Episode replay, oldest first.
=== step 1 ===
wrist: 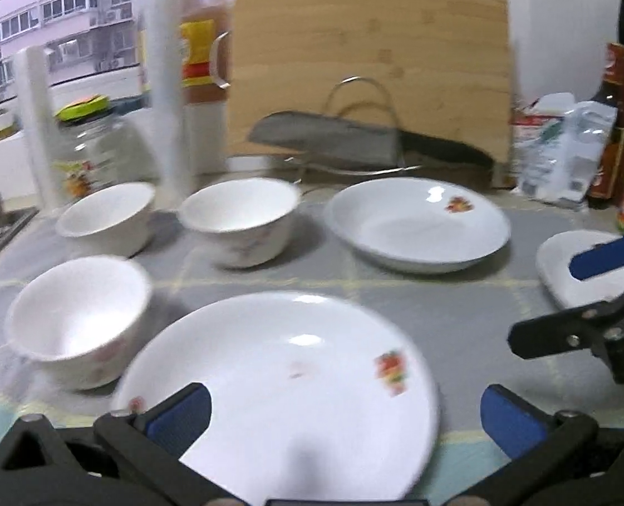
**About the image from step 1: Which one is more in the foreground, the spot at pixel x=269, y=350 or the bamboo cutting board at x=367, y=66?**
The spot at pixel x=269, y=350

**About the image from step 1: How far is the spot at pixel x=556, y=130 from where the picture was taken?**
Approximately 45.4 cm

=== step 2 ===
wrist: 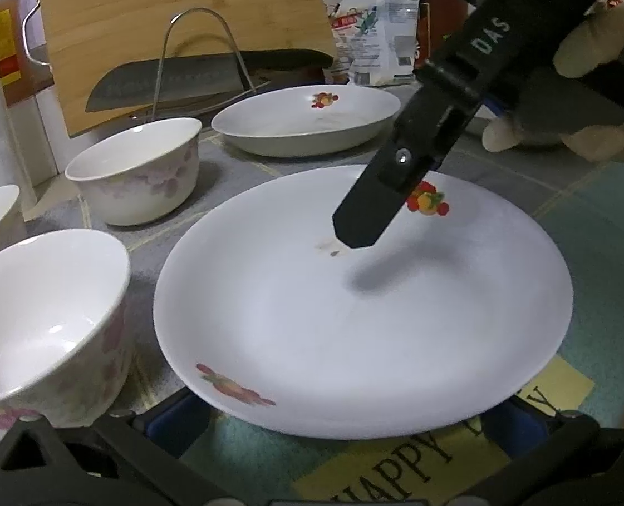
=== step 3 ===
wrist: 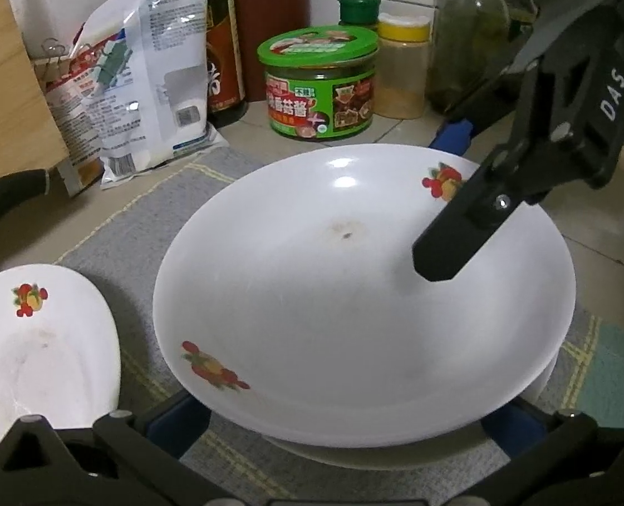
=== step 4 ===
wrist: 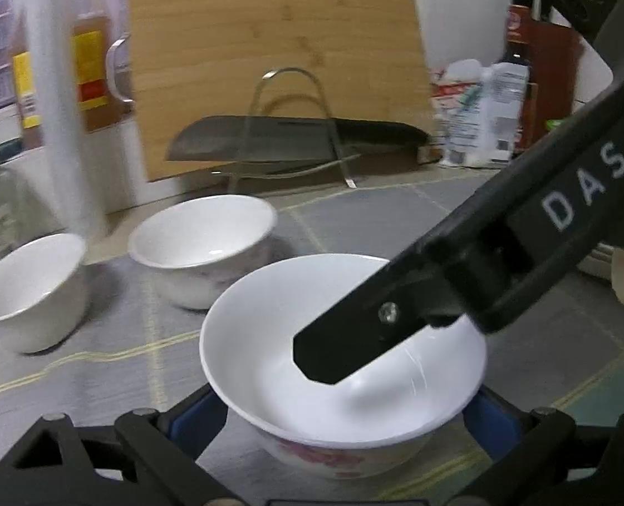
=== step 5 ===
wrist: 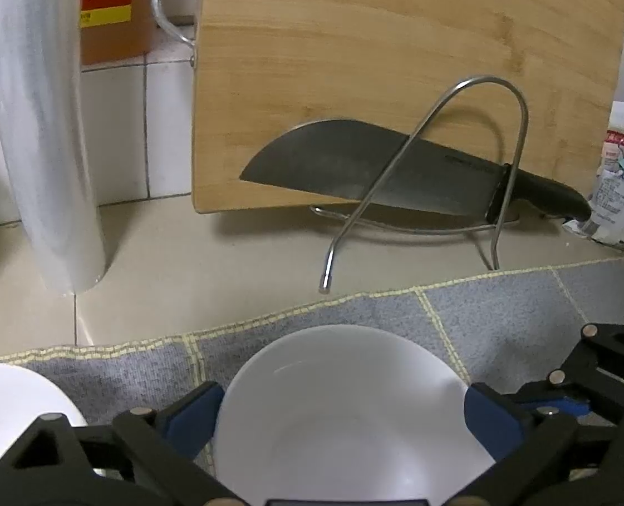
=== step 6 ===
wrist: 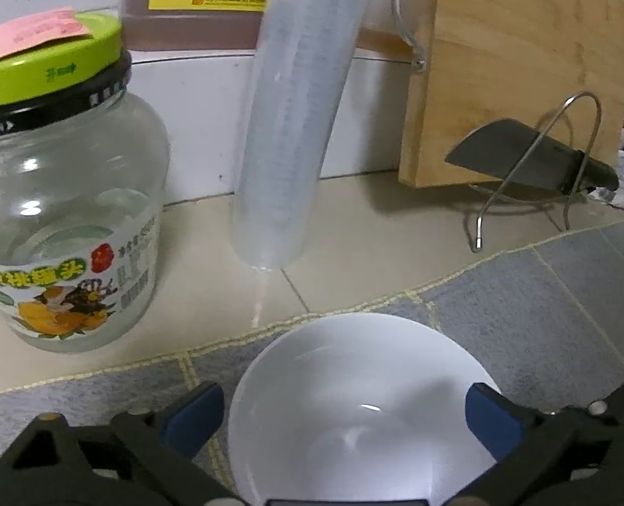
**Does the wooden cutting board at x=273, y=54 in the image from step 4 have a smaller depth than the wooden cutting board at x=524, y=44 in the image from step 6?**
Nope

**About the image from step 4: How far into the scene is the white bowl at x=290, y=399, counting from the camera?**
Approximately 16.6 cm

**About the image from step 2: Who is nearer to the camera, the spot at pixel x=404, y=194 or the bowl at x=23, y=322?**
The spot at pixel x=404, y=194

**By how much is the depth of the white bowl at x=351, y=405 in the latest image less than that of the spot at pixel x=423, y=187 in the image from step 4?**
29.9 cm

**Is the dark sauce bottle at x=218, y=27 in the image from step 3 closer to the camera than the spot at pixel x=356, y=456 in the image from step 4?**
Nope

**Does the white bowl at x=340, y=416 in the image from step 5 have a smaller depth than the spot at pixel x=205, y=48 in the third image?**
Yep

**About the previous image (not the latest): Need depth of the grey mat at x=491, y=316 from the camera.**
Approximately 27.0 cm

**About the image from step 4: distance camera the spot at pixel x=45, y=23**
Approximately 28.7 cm

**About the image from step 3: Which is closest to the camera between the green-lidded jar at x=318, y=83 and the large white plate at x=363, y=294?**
The large white plate

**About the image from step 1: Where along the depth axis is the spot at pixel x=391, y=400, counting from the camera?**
Approximately 22.7 cm

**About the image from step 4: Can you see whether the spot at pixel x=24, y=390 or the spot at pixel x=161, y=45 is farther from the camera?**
The spot at pixel x=161, y=45

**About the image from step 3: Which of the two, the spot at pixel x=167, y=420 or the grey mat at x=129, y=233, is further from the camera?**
The grey mat at x=129, y=233

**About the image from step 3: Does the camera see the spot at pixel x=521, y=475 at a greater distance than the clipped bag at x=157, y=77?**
Nope

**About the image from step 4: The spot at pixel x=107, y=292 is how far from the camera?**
Approximately 32.0 cm

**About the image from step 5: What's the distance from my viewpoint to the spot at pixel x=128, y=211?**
Approximately 28.5 cm

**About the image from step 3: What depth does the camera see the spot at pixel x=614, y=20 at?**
Approximately 9.4 cm

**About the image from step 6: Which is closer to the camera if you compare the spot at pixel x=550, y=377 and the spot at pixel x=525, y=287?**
The spot at pixel x=550, y=377

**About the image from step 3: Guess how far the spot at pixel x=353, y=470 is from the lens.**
Approximately 15.7 cm

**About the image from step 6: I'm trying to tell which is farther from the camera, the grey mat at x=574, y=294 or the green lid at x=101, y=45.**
The grey mat

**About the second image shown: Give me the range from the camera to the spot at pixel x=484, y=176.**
Approximately 30.3 cm

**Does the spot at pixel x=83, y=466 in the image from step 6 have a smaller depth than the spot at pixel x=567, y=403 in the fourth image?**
Yep

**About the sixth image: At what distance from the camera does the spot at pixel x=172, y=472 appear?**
Approximately 6.7 cm

